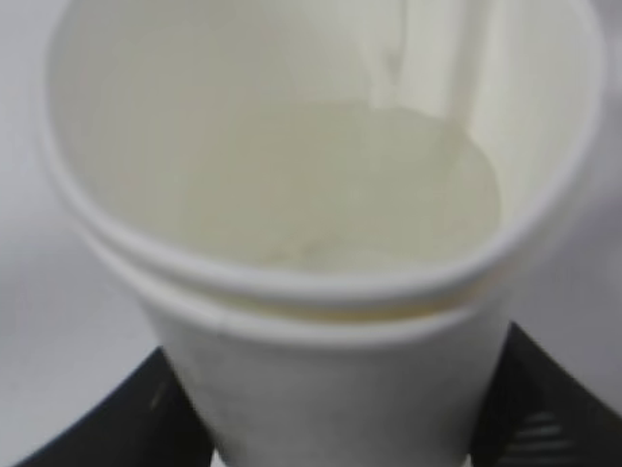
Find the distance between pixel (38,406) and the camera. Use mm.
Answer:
199
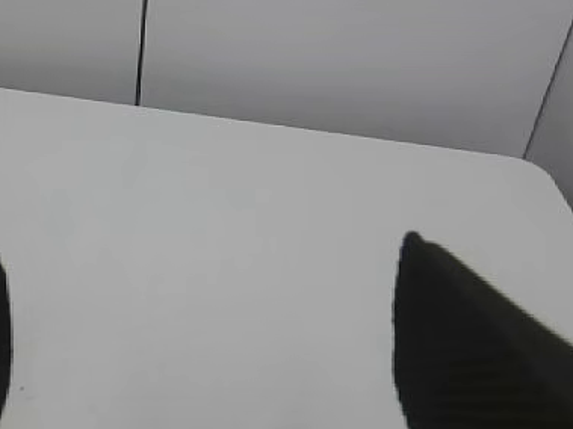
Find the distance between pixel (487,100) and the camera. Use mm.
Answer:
732
